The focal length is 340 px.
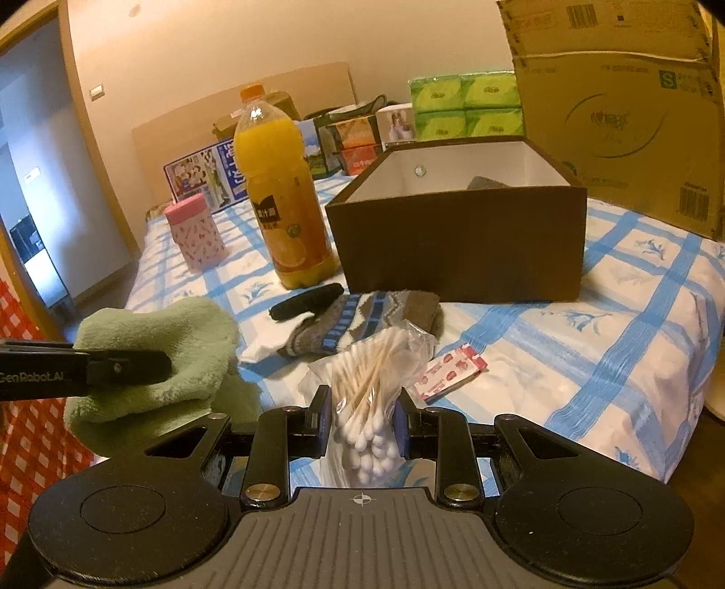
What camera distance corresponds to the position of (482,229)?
0.279 meters

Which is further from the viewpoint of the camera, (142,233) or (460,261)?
(142,233)

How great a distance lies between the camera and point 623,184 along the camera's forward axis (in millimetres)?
414

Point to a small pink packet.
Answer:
(449, 372)

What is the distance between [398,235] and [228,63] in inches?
74.05

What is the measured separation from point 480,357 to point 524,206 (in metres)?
0.134

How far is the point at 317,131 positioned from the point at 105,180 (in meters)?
1.346

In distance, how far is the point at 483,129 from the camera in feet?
2.008

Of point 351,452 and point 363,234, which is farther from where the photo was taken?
point 363,234

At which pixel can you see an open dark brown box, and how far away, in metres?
[458,254], 0.301 metres

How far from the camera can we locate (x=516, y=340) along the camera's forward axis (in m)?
0.270

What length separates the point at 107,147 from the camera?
4.193 feet

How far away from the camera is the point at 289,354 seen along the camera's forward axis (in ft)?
1.045

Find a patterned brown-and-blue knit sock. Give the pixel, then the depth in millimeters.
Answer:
[363,317], 318 millimeters

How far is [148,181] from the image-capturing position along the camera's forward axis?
1441mm

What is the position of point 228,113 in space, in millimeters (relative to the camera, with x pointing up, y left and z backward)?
(1062, 719, -1485)

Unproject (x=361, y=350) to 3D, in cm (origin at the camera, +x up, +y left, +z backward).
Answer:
(-2.0, 0.0, -17.2)

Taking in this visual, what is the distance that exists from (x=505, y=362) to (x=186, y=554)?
260 mm

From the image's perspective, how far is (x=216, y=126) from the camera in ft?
4.606
